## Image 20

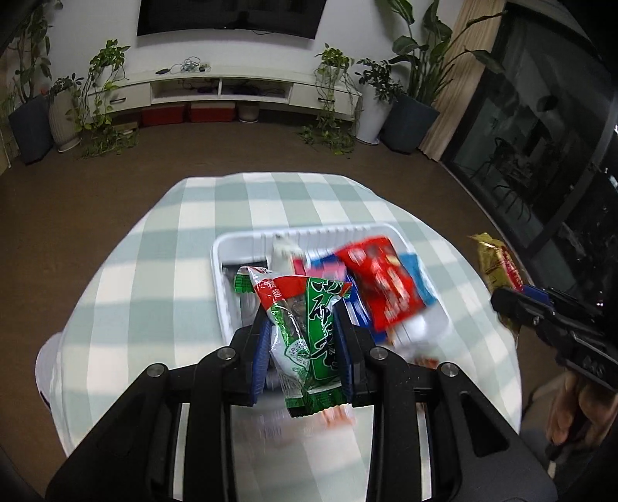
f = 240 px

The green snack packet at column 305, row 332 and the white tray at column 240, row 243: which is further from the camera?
white tray
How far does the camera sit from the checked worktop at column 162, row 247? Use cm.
27.9
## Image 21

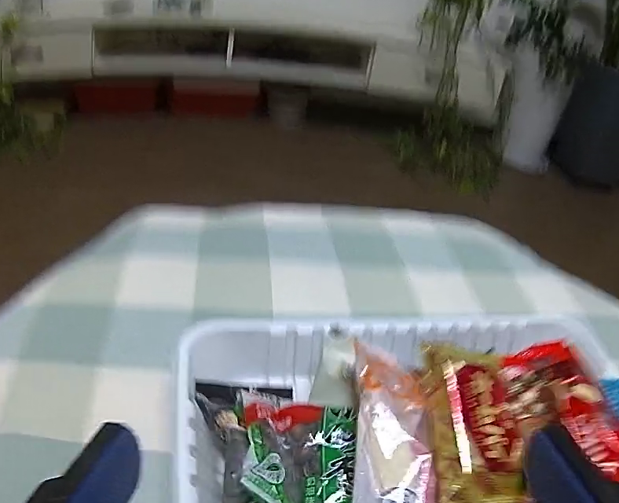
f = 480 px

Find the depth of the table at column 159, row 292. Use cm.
31.2
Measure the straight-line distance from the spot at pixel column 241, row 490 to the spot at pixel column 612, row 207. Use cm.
212.7
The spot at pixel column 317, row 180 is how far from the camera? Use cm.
149.9
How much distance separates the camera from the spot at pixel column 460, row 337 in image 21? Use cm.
28.5
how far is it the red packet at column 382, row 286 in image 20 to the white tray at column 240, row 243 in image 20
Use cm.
17.6
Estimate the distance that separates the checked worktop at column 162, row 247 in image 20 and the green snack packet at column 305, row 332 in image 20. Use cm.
26.1
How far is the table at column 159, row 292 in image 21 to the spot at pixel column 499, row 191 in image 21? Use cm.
159.0
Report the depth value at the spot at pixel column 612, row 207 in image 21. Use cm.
180.7
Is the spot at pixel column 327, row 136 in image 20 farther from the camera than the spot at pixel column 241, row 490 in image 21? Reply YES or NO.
YES.
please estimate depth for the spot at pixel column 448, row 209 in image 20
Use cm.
156.1
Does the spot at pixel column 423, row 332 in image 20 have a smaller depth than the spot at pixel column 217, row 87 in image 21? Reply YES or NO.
YES.
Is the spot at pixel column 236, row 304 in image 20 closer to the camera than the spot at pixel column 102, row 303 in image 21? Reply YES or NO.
YES.
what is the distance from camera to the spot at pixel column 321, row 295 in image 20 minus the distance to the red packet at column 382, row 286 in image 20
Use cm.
-13.7
